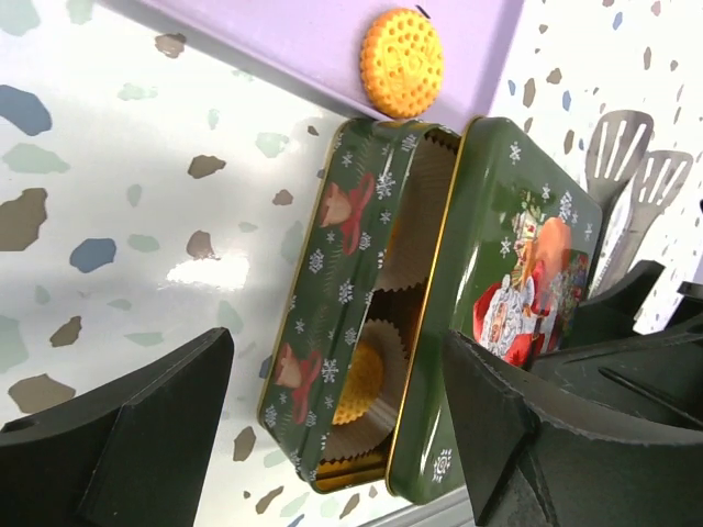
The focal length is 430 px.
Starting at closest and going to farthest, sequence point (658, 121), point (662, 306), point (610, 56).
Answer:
point (610, 56)
point (658, 121)
point (662, 306)

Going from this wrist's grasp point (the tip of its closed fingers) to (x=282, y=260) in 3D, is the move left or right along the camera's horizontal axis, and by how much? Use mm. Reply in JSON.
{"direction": "left", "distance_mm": 28}

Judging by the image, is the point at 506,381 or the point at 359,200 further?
the point at 359,200

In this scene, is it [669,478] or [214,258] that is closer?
[669,478]

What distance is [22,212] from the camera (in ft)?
0.463

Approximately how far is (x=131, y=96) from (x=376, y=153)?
9.3 centimetres

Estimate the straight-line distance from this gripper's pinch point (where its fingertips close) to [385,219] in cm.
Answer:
5.1

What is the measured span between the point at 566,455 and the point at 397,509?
1.022ft

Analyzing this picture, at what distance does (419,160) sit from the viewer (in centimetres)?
18.7

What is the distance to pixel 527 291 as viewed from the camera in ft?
0.707

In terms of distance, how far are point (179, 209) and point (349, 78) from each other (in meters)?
0.097

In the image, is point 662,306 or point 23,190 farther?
point 662,306

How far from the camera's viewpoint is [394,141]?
17.1 cm

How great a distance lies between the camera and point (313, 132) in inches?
7.80

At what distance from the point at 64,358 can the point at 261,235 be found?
91 mm

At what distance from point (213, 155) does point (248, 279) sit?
0.058 m

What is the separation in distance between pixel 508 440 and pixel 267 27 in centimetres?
16.8

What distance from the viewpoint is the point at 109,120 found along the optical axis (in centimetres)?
14.9

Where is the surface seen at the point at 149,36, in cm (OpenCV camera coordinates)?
(-7.3, -8.1, 14.9)

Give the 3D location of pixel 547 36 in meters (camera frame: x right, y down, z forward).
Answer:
(0.126, -0.153, 0.282)

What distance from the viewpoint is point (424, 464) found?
0.174m

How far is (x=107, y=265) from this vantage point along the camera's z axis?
161 millimetres

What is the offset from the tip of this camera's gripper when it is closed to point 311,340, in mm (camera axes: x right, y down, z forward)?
(-13, 8, 43)

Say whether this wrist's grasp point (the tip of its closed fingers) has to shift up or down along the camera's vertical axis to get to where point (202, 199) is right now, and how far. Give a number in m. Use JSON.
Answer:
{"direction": "up", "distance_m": 0.052}

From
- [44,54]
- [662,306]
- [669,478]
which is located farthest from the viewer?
[662,306]

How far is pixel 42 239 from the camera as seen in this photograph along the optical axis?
5.76 inches

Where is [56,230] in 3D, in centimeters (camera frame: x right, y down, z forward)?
(-10.6, -1.3, 14.8)
